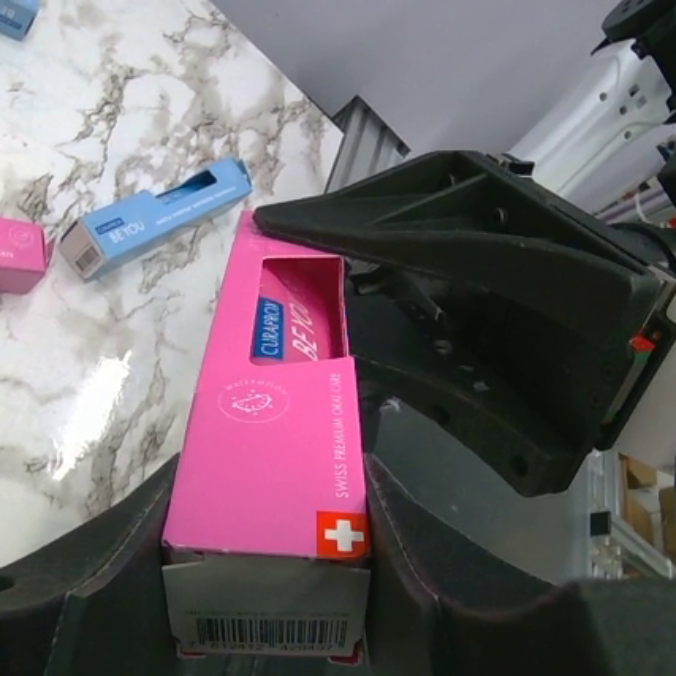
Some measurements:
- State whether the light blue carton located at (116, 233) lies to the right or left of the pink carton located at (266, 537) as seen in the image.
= left
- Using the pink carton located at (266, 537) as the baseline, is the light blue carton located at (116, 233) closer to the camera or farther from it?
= farther
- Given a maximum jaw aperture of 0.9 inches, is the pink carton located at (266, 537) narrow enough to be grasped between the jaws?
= no
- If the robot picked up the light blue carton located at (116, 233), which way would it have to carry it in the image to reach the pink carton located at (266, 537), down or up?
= down
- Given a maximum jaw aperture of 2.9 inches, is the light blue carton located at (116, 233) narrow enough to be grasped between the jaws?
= yes
